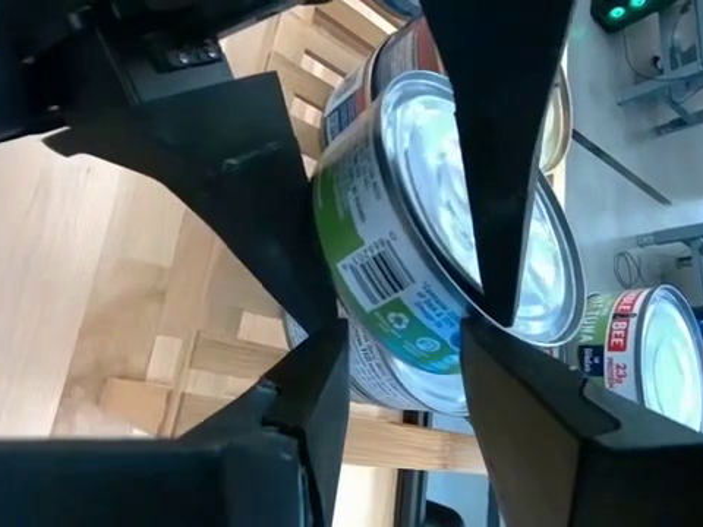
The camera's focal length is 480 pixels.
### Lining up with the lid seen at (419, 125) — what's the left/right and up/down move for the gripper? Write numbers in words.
right: zero inches, then up: two inches

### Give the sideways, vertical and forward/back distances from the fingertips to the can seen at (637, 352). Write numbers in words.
right: four inches, then down: two inches, then forward: three inches

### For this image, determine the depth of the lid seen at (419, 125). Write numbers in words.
five inches

